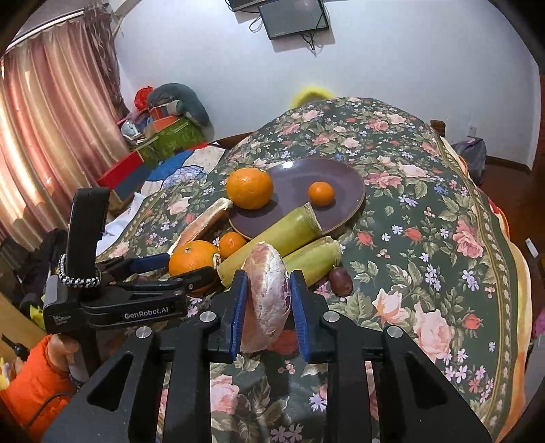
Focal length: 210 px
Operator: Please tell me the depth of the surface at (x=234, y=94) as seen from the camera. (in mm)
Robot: 1388 millimeters
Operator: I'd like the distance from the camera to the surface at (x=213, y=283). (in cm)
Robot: 21 centimeters
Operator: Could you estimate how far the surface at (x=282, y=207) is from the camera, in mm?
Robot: 297 millimeters
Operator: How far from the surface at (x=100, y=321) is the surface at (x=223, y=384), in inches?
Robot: 4 inches
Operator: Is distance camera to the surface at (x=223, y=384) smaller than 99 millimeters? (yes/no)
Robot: no
